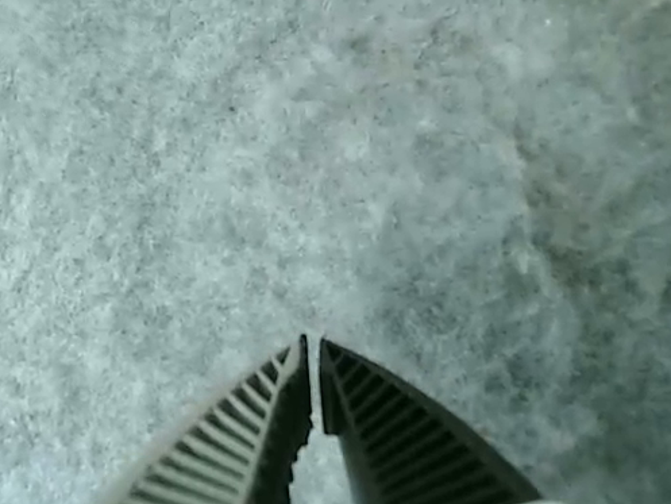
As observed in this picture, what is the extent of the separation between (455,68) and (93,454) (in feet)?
0.46

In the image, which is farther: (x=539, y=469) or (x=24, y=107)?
(x=24, y=107)

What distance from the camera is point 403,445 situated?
0.10 metres

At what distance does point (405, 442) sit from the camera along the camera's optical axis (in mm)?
96

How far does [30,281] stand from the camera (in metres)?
0.19

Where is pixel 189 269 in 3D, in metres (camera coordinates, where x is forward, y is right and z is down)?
(0.167, -0.039, 0.005)

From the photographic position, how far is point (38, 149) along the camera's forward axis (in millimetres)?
198

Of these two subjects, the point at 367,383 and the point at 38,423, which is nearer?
the point at 367,383

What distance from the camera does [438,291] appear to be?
5.58 inches

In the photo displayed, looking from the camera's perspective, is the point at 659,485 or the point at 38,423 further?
the point at 38,423

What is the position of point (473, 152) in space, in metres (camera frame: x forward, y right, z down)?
(0.142, 0.032, -0.023)

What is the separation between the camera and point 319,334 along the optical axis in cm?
15.0

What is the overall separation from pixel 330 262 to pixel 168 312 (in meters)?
0.05

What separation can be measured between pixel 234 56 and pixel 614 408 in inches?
5.17

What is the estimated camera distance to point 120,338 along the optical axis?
0.569 feet

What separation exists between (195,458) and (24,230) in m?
0.13

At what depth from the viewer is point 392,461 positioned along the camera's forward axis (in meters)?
0.09

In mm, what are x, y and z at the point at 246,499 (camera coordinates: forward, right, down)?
(88, -13, 35)

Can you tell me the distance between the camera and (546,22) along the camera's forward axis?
5.46 inches

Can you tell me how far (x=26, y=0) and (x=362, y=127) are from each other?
0.13 m

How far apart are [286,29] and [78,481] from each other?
13.8cm
